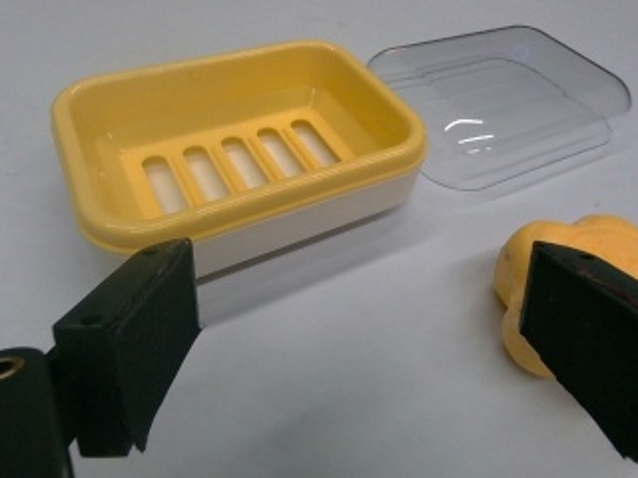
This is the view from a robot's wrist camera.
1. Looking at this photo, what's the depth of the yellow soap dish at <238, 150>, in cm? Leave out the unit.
19.7
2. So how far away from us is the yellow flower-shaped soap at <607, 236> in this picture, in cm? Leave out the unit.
14.2
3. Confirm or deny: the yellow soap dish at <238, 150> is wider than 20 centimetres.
no
